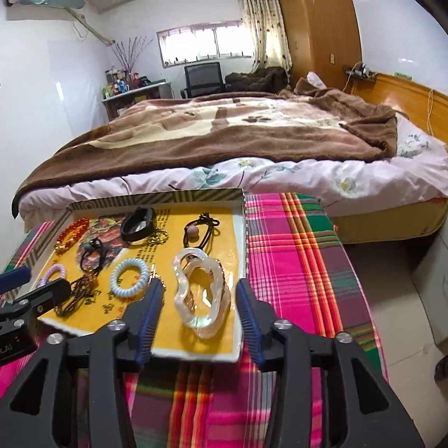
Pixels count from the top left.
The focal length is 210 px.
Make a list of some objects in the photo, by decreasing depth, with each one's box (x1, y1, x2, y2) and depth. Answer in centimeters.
black office chair: [181, 62, 226, 99]; 202.0 cm
brown blanket: [225, 67, 289, 93]; 171.5 cm
brown blanket: [12, 79, 397, 217]; 80.5 cm
red bead bracelet: [55, 218, 90, 255]; 34.7 cm
black smart band: [121, 207, 156, 242]; 32.0 cm
black hair tie: [80, 238, 107, 276]; 29.5 cm
black hair tie: [183, 213, 220, 250]; 29.4 cm
gold chain: [146, 228, 169, 245]; 29.0 cm
light blue coil bracelet: [110, 258, 150, 298]; 22.1 cm

